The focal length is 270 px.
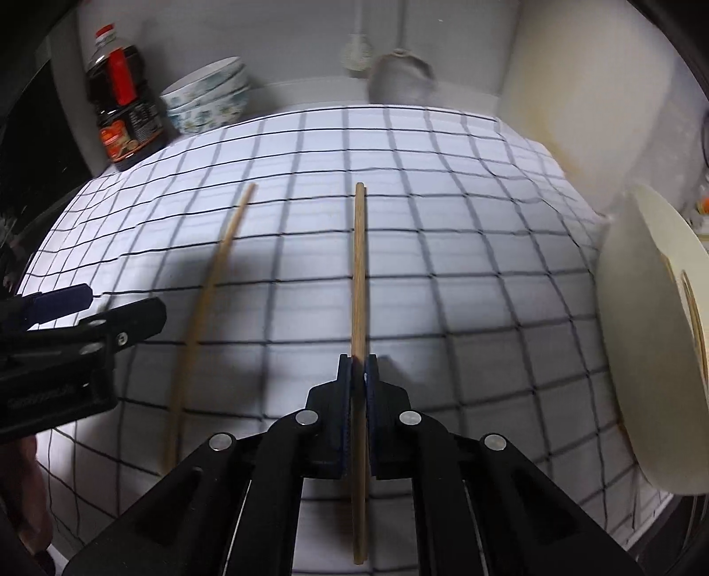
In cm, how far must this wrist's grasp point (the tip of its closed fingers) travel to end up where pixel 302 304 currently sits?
5.0

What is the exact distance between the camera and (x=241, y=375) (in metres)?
0.126

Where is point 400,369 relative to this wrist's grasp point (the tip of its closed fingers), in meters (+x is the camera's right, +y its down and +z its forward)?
(0.021, -0.003, 0.001)

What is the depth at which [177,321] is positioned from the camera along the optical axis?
142 mm

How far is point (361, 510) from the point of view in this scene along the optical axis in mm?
93

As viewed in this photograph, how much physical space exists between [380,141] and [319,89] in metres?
0.195

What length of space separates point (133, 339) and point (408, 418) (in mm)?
116

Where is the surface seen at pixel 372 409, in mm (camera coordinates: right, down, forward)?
(5, 34, 83)

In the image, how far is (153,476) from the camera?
0.091 meters

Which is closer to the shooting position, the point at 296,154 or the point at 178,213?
the point at 178,213

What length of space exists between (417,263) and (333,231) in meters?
0.060

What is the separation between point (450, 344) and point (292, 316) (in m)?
0.086

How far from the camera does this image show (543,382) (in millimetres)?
122

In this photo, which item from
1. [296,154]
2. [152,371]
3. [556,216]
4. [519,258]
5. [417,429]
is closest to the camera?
[417,429]

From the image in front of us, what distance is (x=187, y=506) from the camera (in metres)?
0.042

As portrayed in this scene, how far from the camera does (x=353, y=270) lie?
161mm

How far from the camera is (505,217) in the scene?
0.189 m

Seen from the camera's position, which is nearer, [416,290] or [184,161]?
[416,290]

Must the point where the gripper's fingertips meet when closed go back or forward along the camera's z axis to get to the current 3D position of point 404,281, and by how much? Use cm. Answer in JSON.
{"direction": "forward", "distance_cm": 2.9}

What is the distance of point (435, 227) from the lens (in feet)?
0.598

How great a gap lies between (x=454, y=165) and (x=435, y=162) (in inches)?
0.76

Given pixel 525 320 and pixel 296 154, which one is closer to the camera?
pixel 525 320

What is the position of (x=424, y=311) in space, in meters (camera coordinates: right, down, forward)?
(0.038, 0.005, 0.148)

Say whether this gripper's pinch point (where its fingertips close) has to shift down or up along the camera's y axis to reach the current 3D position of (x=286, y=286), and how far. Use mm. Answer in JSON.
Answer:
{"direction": "up", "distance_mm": 45}

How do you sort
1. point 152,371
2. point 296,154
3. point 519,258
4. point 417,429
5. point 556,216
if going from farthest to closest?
point 296,154
point 556,216
point 519,258
point 152,371
point 417,429

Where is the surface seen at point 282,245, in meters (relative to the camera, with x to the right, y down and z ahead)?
(-0.048, -0.037, 0.172)

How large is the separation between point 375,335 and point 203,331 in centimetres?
9.7
